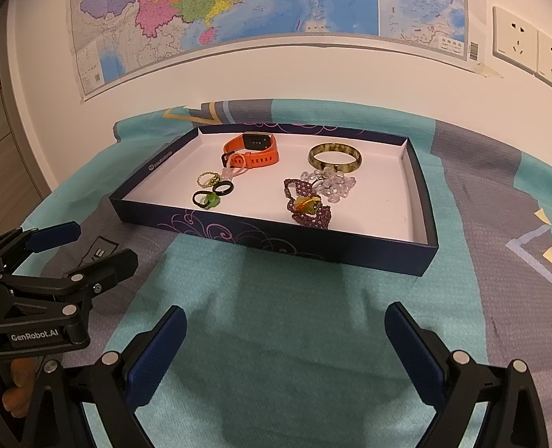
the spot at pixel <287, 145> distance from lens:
12 in
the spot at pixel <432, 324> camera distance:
5 in
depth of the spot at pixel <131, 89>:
17 in
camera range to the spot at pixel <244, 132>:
12 in
